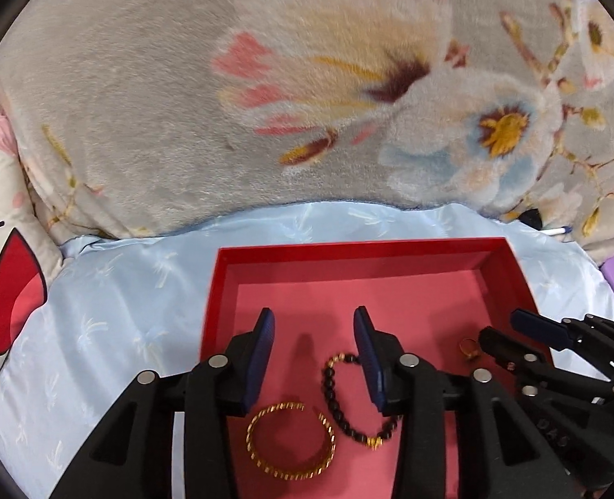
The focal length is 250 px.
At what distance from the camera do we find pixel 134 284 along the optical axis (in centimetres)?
21.8

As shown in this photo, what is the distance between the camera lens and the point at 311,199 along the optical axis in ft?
0.87

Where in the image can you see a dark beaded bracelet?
[345,403]

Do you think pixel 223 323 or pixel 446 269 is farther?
pixel 446 269

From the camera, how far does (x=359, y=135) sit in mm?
198

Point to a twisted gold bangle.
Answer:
(290, 440)

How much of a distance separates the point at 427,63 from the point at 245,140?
164mm

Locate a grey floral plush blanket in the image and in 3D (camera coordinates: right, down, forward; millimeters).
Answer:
[272, 104], at (-28, -113, 172)

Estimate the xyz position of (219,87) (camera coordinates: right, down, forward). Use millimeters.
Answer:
(-68, -124, 155)

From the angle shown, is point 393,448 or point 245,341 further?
point 393,448

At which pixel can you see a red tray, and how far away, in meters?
(362, 249), 0.180 meters

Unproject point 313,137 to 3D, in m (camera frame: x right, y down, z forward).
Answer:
(0.005, -0.096, 0.200)

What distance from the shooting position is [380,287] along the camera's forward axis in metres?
0.20

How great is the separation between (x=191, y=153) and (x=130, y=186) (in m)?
0.09

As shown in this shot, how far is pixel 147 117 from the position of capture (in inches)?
6.52

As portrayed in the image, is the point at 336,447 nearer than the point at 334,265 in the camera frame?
Yes

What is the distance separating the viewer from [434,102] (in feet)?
0.53

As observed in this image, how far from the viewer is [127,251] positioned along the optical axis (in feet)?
0.85

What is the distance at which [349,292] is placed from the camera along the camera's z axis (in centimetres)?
20.2

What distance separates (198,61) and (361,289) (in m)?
0.22

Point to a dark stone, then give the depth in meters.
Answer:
(470,348), 0.162 meters

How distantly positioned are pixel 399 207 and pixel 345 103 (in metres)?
0.14
